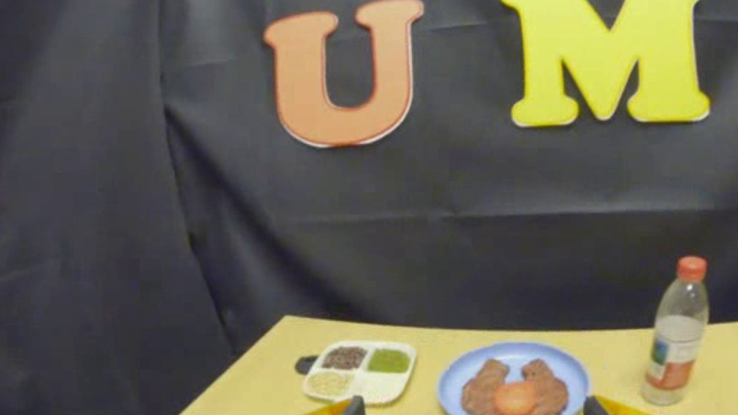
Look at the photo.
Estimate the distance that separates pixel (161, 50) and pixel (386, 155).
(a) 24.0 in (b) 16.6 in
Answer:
a
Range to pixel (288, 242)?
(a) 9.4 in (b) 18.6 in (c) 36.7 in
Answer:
c
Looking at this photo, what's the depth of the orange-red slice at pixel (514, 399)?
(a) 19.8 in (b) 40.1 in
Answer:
a
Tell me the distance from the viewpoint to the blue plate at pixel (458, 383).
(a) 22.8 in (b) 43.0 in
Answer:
a
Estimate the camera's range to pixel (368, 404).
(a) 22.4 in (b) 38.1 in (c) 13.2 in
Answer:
a
